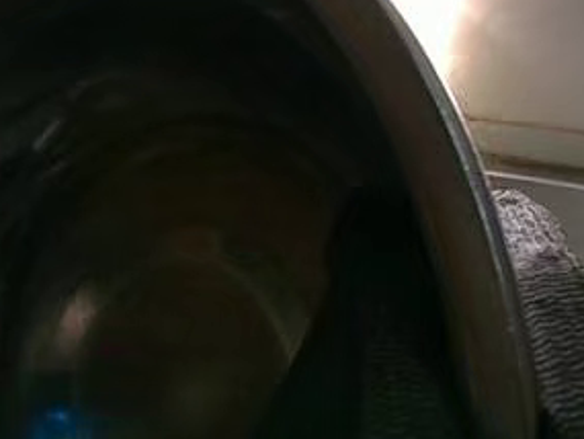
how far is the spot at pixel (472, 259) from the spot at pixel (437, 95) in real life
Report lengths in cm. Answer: Approximately 1.3 cm
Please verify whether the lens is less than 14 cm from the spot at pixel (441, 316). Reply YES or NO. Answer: YES
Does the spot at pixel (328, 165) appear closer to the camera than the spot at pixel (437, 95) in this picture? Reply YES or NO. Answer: NO
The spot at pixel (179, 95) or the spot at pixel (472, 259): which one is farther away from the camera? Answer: The spot at pixel (179, 95)
